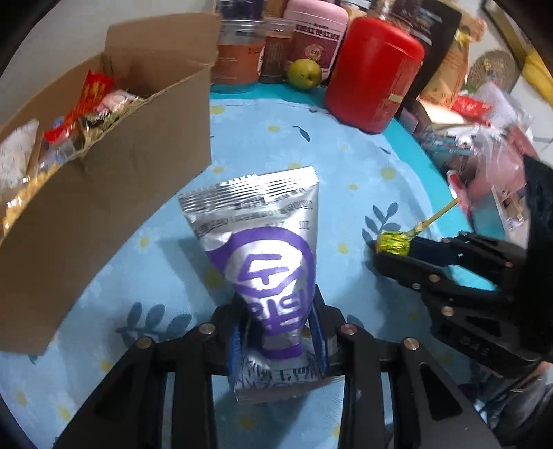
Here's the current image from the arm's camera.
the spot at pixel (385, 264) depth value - 13.6 centimeters
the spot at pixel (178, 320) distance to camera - 10.9 centimeters
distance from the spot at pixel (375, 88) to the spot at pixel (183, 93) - 21.2 centimeters
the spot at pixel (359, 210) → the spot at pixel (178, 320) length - 16.1 centimeters
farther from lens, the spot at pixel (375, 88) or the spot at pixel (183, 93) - the spot at pixel (375, 88)
